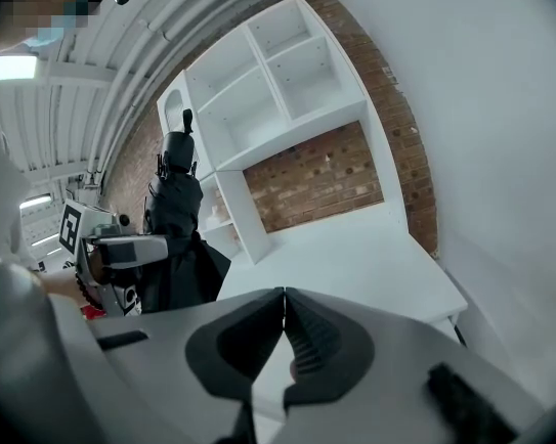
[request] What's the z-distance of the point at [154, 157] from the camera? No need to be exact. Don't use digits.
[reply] fifty-one inches
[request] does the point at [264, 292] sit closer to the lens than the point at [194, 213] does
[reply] yes
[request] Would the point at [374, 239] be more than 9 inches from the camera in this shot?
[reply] yes
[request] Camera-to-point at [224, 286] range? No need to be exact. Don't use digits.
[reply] twenty-seven inches
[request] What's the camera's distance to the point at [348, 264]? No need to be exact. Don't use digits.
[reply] nineteen inches
